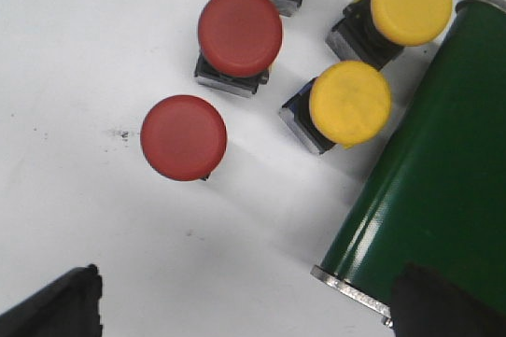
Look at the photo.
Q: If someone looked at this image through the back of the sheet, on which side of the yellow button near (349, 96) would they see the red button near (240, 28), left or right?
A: Right.
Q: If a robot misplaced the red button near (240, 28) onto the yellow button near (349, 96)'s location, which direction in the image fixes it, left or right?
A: Left.
